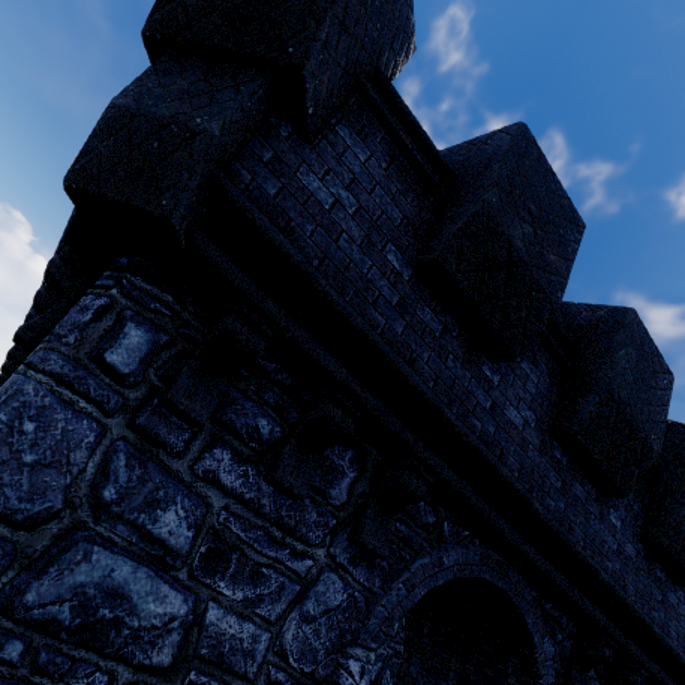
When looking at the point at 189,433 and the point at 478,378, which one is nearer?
the point at 189,433

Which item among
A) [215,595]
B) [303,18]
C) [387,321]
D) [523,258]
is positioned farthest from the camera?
[523,258]

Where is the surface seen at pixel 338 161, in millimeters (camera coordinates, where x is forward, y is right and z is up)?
(3961, -49, 1400)

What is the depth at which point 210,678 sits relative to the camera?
3.08 m

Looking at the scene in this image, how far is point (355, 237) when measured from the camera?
3.95 meters

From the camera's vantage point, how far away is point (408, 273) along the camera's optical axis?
4274 mm

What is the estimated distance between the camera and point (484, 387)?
4712 mm

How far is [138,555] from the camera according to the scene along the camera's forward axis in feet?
9.67

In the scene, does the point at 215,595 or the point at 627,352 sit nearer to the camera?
the point at 215,595

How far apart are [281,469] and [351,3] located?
3.36 meters

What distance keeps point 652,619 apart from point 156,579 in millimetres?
6614

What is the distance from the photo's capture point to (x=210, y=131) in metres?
3.11

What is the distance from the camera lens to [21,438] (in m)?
2.72

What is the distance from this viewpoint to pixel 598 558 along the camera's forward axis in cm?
559

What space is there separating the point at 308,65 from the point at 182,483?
2.94 metres

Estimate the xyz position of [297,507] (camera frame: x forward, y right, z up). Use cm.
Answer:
(375, -37, -135)

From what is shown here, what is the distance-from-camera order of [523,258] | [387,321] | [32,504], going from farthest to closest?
1. [523,258]
2. [387,321]
3. [32,504]

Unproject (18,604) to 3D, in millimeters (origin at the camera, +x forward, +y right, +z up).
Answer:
(2504, -1860, -1507)

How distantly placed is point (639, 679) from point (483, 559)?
3.41m

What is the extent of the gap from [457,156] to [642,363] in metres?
3.17

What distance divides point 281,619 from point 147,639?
1.02 m

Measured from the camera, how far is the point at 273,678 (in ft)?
11.0

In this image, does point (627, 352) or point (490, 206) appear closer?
point (490, 206)
